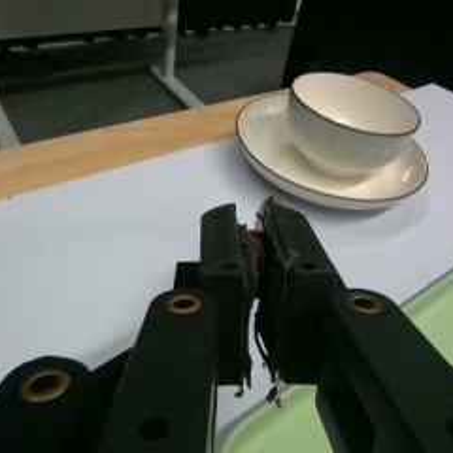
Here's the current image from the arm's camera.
Q1. What's the 3D distance the white ceramic bowl at column 363, row 131 to the saucer at column 389, row 184? Roughly is fine.
A1. 0.08 m

Q2. Does the white ceramic bowl have a width larger than 0.04 m? (Y/N)
A2. Y

Q3. Out of the saucer and the white ceramic bowl, which is closer in?
A3. the white ceramic bowl

